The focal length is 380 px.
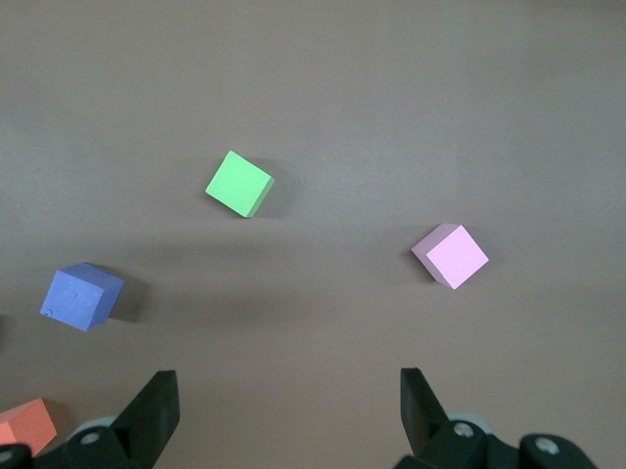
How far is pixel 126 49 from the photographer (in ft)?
1.65

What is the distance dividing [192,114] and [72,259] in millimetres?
259

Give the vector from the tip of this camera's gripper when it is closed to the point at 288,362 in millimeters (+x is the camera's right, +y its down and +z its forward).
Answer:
(-28, 120, 376)

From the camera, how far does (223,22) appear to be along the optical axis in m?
0.51

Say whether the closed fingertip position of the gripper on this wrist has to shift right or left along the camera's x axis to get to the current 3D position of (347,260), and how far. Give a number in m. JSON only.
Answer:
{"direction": "right", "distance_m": 0.056}

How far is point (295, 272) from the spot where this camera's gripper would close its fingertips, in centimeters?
36.9

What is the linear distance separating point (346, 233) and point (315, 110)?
6.84 inches

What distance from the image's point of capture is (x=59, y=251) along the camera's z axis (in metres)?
0.52

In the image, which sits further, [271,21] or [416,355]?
[416,355]

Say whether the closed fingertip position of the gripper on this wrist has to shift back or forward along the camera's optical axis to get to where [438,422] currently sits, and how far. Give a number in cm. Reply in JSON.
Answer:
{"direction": "back", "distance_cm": 5.1}

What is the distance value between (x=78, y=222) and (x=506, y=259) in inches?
23.74

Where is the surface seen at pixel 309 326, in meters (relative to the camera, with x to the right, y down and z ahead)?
(-0.008, 0.129, 0.538)

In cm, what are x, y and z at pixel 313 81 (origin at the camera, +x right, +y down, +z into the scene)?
(-0.3, -21.1, 51.6)

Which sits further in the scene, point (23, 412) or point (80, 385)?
point (80, 385)

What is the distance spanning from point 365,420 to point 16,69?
0.68 meters

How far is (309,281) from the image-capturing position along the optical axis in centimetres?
53.4

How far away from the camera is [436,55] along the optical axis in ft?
1.70

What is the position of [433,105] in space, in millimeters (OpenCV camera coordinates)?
(164, -182, 524)

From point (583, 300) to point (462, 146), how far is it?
0.955ft

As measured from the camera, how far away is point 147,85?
0.51 m

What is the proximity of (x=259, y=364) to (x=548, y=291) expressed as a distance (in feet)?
1.42

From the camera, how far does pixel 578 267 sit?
547 millimetres

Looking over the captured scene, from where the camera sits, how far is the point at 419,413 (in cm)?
12.2

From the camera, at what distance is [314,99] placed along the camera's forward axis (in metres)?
0.52
